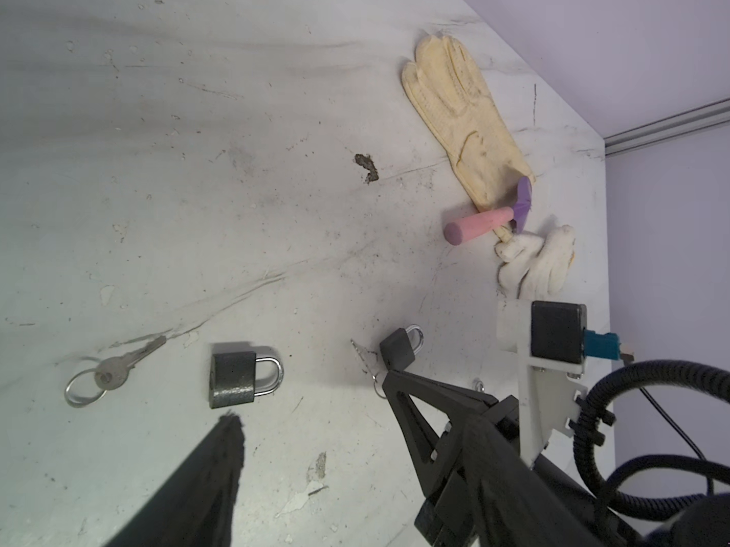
Give the lateral move that would center the gripper on the grubby cream leather glove at [446, 89].
A: 110 mm right
B: 110 mm left
A
What is the vertical displacement of the grubby cream leather glove at [446, 89] from the gripper axis in the end effector's frame?
A: 56 mm up
B: 56 mm down
A
Determine whether the key at [112, 370] is positioned to the right of the gripper in the frame.
A: No
B: Yes
A
Could you estimate how far the key at [112, 370] is from the camera?
A: 205 mm
B: 102 mm
A
Am I, at my fingertips, closer than 77 mm to the black padlock at [231, 366]?
A: No
B: Yes
A
how far forward along the approach axis is the grubby cream leather glove at [446, 89] relative to the finger tips
A: 374 mm
B: 227 mm
A
